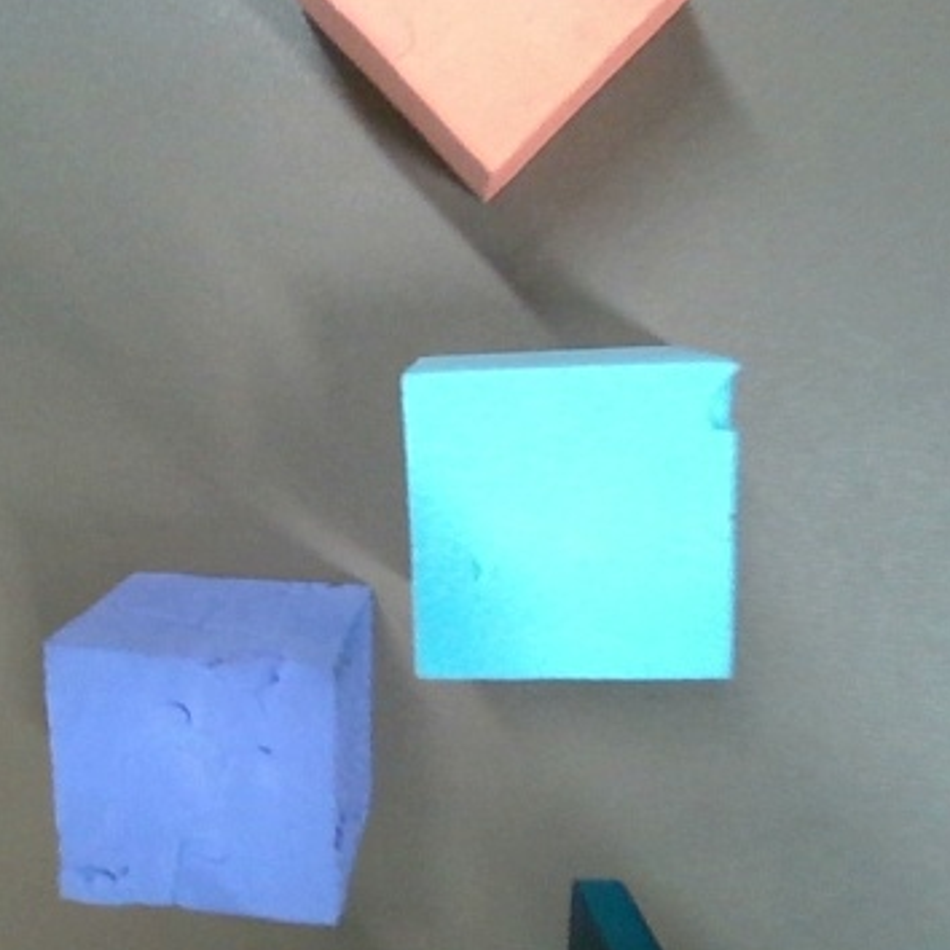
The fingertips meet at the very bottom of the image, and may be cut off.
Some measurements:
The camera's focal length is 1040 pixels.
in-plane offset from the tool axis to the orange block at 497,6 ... 4 cm to the right, 15 cm up
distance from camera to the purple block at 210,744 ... 21 cm
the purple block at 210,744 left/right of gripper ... Left
